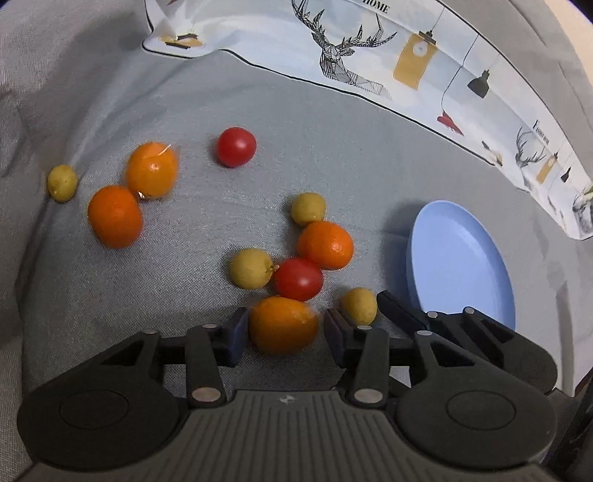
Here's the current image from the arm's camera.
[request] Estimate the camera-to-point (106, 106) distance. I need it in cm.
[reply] 20 centimetres
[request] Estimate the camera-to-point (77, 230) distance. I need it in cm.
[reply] 15 centimetres
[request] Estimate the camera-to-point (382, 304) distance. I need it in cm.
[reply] 19 centimetres
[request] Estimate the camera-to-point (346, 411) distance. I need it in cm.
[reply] 5 centimetres
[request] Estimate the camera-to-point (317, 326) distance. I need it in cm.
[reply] 15 centimetres
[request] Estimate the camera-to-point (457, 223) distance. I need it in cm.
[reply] 29 centimetres
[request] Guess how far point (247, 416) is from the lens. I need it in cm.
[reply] 5 centimetres
